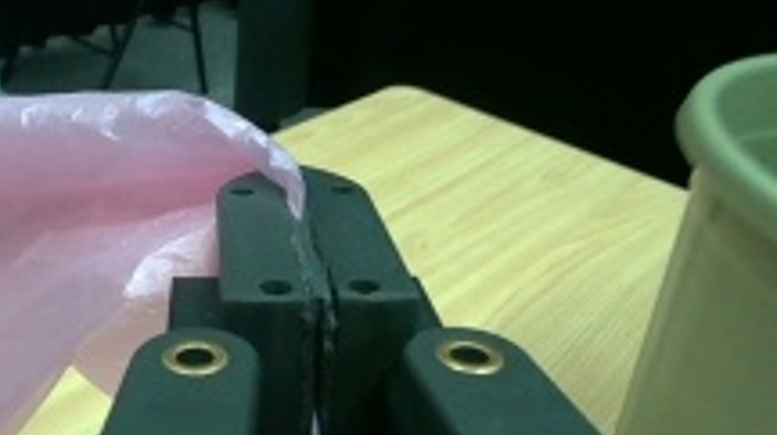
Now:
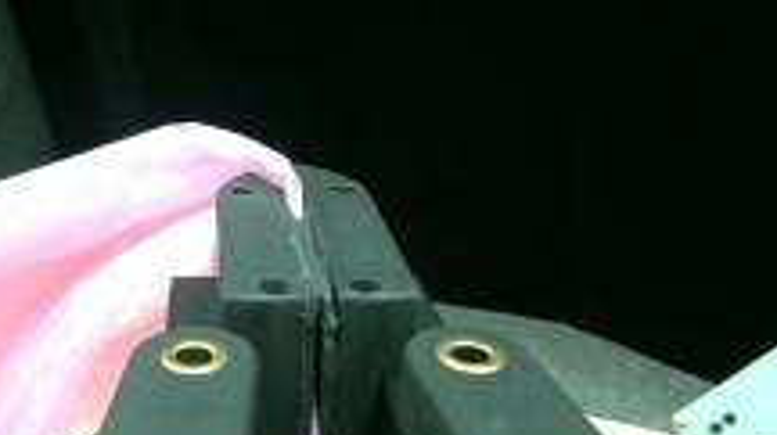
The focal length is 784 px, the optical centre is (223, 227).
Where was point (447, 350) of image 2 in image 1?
on the gripper
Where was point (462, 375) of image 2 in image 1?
on the gripper
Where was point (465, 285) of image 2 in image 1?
hidden
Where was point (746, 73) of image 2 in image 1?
out of view
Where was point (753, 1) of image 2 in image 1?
out of view
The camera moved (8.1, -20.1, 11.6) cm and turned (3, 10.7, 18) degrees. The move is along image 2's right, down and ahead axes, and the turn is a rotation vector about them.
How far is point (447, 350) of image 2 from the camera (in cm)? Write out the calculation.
Same point in image 1: it moves with the camera, so can't triangulate
Depth by eye ≈ 7.5 cm
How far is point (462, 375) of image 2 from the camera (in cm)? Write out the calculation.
Same point in image 1: it moves with the camera, so can't triangulate
Depth by eye ≈ 7.0 cm
